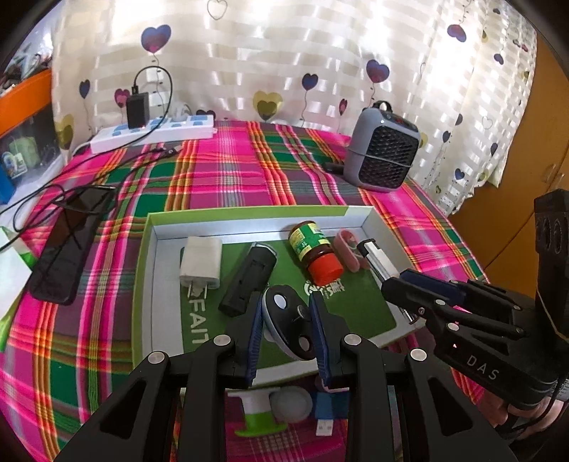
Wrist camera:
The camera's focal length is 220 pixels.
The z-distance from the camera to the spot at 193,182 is 25.5 centimetres.
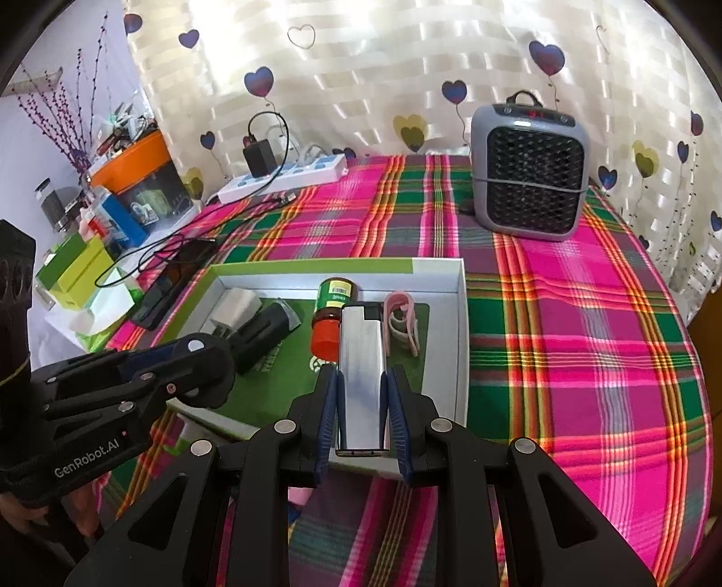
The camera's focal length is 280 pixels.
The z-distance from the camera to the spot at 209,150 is 48.3 centimetres.
